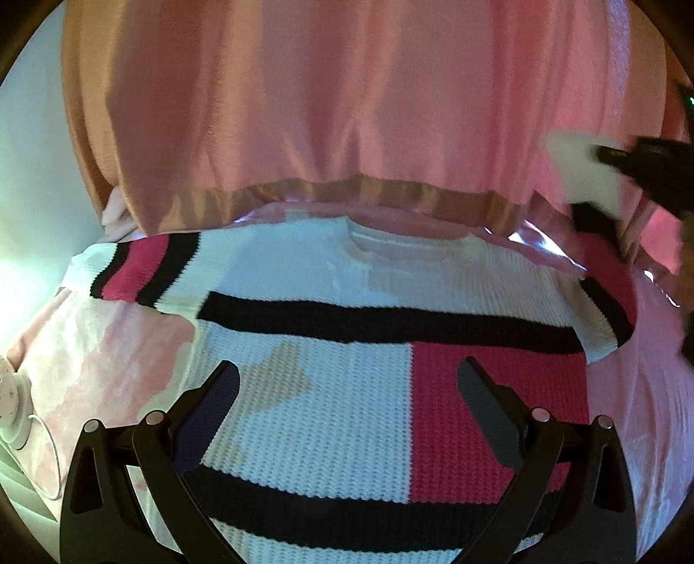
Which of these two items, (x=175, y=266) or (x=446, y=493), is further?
(x=175, y=266)

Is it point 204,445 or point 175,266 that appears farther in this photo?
point 175,266

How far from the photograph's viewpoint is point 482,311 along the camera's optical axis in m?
0.291

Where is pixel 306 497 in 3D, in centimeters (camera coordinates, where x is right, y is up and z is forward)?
(-3.0, -16.4, 15.5)

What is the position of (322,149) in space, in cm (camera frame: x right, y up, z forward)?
(-3.2, 19.1, 34.8)

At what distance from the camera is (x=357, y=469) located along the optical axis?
0.174 metres

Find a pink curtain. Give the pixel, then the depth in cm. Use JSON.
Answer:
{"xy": [347, 109], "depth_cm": 30.6}

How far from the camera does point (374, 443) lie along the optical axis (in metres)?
0.190

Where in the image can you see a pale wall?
[31,174]

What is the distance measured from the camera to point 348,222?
40.6 cm

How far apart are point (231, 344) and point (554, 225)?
0.546 m

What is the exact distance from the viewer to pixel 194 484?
14.9 cm

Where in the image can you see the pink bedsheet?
[109, 356]

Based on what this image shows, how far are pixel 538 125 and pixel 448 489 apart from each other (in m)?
0.446

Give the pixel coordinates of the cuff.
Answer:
(573, 169)

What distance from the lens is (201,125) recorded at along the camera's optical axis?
298 millimetres

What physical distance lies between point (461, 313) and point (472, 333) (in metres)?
0.029

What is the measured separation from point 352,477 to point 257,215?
16.12 inches

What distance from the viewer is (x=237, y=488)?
15.4cm

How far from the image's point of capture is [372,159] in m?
0.363

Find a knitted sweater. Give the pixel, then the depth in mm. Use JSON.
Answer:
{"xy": [330, 417], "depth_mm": 207}
